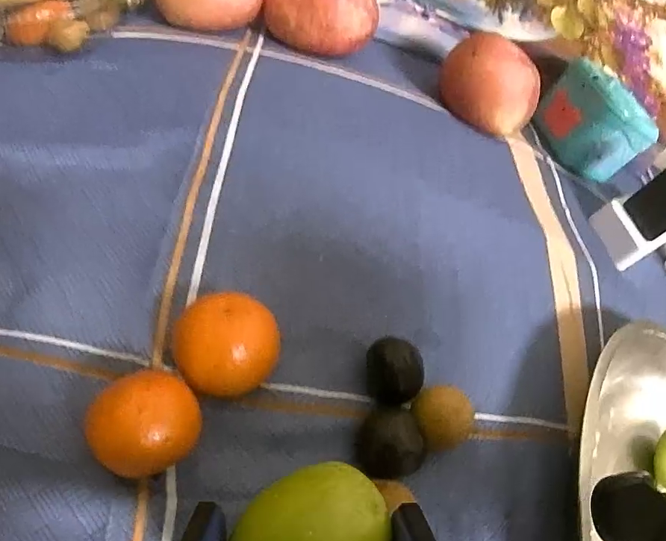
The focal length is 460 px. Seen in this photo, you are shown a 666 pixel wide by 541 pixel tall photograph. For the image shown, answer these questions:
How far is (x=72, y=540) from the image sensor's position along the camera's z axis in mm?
110

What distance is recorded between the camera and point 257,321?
14.8cm

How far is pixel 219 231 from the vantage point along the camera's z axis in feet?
0.64

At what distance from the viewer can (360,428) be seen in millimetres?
162

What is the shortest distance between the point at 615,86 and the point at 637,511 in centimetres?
34.5

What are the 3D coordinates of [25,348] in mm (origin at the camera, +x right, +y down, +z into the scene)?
(-112, 22, 139)

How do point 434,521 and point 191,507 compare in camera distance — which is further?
point 434,521

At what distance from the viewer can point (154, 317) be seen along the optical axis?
0.536ft

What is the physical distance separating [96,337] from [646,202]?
0.36m

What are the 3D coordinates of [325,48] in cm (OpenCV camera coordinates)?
(-0.3, -15.7, 29.4)

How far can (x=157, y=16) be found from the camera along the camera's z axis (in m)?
0.28

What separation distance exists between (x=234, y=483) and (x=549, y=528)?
14.9cm

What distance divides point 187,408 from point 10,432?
0.07 metres

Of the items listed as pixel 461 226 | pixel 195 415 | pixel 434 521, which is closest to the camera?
pixel 195 415

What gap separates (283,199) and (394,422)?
115mm

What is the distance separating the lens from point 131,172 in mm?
196

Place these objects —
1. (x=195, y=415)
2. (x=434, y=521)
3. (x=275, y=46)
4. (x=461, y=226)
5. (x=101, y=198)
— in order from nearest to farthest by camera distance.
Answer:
(x=195, y=415) < (x=434, y=521) < (x=101, y=198) < (x=461, y=226) < (x=275, y=46)

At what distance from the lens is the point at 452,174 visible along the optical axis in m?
0.27

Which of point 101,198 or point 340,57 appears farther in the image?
point 340,57

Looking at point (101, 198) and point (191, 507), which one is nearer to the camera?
point (191, 507)

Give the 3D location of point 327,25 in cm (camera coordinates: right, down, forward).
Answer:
(-0.1, -16.8, 27.8)

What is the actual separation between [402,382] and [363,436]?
2.5 cm

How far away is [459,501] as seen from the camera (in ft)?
0.54
